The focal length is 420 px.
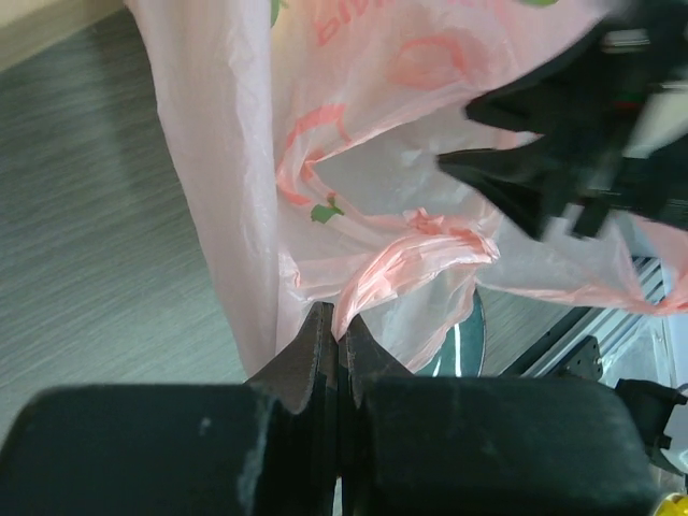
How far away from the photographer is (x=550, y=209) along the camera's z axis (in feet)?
0.586

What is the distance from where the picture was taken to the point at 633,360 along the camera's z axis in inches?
25.96

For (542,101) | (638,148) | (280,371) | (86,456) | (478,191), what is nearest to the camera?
(86,456)

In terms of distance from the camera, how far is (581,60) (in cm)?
17.9

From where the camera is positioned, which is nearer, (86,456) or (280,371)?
(86,456)

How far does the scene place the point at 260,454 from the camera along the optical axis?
1.33 inches

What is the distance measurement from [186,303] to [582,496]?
305 mm

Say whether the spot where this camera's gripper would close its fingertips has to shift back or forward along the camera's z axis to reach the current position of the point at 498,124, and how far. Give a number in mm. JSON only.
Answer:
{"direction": "forward", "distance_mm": 106}

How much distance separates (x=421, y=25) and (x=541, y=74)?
102 millimetres

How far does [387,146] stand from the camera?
330 mm

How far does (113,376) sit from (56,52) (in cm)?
20.7

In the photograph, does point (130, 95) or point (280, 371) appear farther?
point (130, 95)

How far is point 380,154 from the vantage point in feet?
1.081

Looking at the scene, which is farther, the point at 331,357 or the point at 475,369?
the point at 475,369

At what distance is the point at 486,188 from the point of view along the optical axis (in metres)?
0.240

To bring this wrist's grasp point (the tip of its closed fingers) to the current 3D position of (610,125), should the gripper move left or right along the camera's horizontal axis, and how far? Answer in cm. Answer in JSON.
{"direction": "right", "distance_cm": 10.0}

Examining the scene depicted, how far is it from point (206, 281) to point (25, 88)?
15.9 centimetres

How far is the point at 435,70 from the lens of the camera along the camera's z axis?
0.282m

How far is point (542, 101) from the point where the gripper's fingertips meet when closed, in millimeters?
157

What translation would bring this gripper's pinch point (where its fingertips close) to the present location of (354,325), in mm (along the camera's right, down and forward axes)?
(6, 0, -29)

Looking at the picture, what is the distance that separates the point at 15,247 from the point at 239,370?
0.168 metres

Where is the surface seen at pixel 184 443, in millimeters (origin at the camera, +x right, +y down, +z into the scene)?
(-12, 13, 31)

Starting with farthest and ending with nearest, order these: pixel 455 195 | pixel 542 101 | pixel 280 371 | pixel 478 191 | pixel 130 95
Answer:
pixel 455 195 > pixel 130 95 > pixel 478 191 > pixel 542 101 > pixel 280 371

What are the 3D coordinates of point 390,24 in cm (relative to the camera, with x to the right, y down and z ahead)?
(2.9, -15.2, 27.0)

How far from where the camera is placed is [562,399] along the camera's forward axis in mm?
33

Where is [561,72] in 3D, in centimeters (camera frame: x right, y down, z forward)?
(9.9, -8.6, 19.0)

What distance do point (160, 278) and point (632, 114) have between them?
280mm
